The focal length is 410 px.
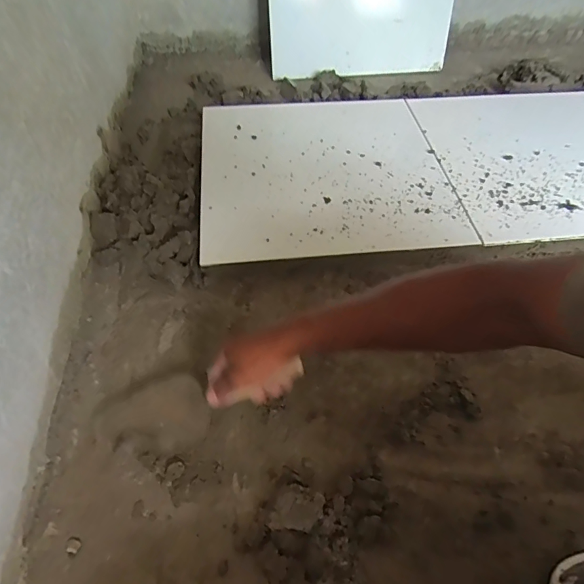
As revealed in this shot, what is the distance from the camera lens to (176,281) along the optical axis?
2.276 ft

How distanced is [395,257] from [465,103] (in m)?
0.53

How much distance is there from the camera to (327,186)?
0.79m

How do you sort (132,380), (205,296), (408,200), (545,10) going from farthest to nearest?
(545,10) → (408,200) → (205,296) → (132,380)

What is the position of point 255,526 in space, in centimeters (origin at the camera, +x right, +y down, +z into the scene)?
(-4.2, 27.4, 47.6)

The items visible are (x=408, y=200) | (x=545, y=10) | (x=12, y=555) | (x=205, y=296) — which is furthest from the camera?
(x=545, y=10)

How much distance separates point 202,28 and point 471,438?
1.21 m

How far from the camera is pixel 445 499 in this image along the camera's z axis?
0.51 metres

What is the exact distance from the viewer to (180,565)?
18.29 inches

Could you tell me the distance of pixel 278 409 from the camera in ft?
1.89

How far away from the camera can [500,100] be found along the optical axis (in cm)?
97.4

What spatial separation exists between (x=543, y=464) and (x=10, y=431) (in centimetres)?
64.9

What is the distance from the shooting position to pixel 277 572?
451 mm

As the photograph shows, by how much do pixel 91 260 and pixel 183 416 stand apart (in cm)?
33.6

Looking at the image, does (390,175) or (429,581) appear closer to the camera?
(429,581)

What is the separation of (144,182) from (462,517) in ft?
2.49

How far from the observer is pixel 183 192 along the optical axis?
2.650 feet

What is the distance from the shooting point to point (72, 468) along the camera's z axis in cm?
52.6

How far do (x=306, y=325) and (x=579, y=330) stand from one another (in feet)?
0.81

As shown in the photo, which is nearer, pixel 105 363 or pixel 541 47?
pixel 105 363

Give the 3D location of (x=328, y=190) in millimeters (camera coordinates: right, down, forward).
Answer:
(70, -195, 786)

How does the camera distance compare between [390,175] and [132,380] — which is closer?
[132,380]

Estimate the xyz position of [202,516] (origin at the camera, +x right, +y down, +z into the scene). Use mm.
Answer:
(-109, 273, 496)
